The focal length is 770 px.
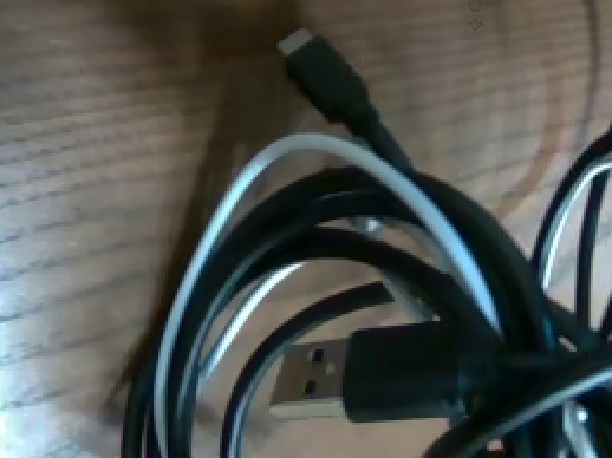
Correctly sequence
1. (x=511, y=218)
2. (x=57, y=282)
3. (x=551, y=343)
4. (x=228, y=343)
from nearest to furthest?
(x=551, y=343), (x=57, y=282), (x=228, y=343), (x=511, y=218)

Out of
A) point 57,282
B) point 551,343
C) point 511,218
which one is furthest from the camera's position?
point 511,218

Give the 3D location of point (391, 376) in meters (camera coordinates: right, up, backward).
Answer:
(0.015, -0.026, -0.133)

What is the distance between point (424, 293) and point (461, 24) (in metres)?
0.083

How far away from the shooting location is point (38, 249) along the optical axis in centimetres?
15.0

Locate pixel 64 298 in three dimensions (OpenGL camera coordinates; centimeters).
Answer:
(-4.9, -1.4, -15.6)

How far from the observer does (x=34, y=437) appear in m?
0.163

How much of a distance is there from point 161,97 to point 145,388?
6.3 centimetres

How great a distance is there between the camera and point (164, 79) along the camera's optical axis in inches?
6.05

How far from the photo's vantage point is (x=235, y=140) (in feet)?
0.550

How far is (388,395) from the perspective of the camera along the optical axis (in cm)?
13.3

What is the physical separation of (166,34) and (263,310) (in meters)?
0.071

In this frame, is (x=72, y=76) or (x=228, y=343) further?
(x=228, y=343)

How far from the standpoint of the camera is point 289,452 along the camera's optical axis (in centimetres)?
21.1

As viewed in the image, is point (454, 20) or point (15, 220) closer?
point (15, 220)

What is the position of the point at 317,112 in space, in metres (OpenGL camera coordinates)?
(0.003, 0.027, -0.178)

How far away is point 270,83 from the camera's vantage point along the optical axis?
16.8 centimetres

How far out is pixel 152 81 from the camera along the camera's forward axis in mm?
152

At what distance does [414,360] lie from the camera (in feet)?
0.434

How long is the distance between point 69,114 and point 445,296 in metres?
0.078
